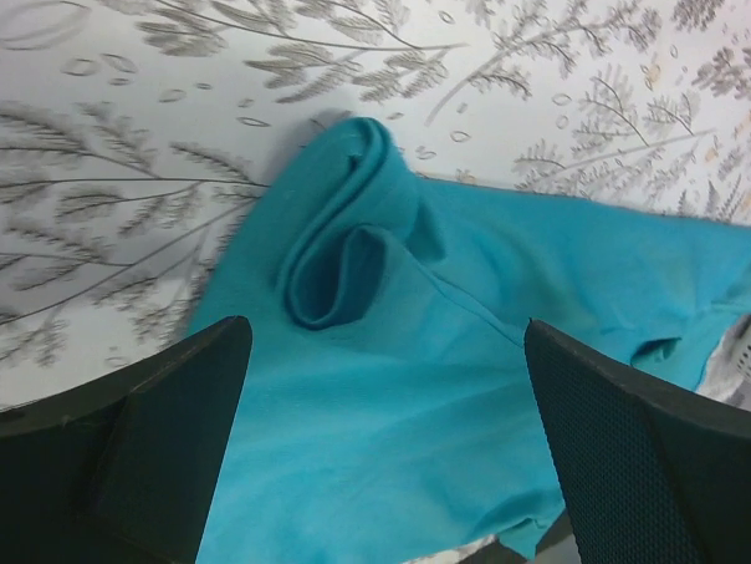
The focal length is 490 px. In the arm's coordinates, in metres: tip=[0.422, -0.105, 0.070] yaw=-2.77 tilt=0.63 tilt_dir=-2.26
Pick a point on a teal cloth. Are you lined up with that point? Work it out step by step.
Teal cloth: at (388, 442)
Spot straight below the gripper: (319, 261)
Offset right in the picture ≈ 0.034 m
Offset up in the picture ≈ -0.135 m
Picture right, in the arm's axes = (cos(yaw), sin(yaw)) = (cos(-2.77), sin(-2.77)) = (-0.932, -0.363)
Picture up, in the arm's axes = (-sin(yaw), cos(yaw)) = (0.363, -0.932)
Move = offset right · picture right + offset up · picture up = 0.034 · (-0.932, -0.363) + (-0.135) · (0.363, -0.932) = (-0.081, 0.113) m
New position = tip + move = (0.422, -0.105) + (-0.081, 0.113) = (0.341, 0.008) m
Length of the move = √((-0.081)² + 0.113²) = 0.139 m
Lined up (within 0.02 m)? 0.139 ≥ 0.02, so no
